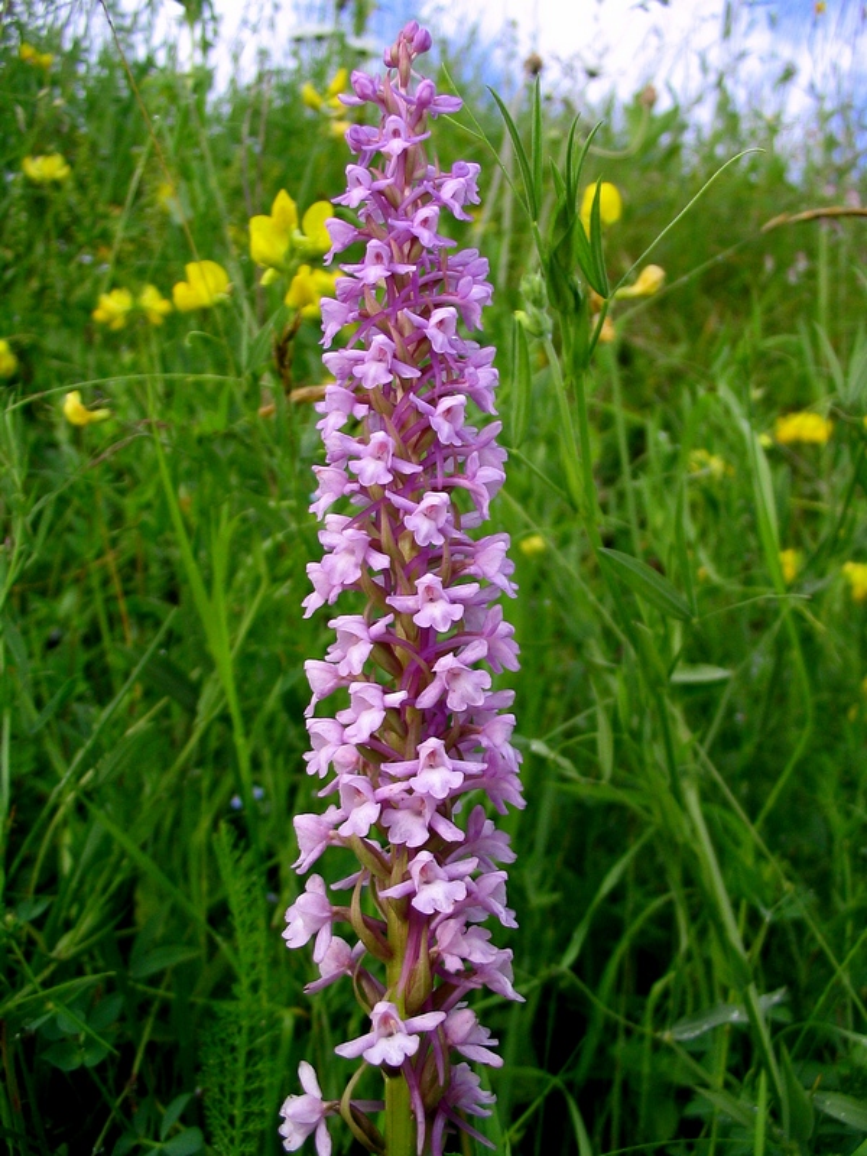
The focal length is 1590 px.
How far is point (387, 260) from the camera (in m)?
0.184
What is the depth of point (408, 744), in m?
0.181
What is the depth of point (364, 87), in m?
0.186
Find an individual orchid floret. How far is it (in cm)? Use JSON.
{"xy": [390, 1036], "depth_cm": 17.7}
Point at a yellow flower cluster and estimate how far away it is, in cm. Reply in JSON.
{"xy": [294, 249], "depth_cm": 26.5}
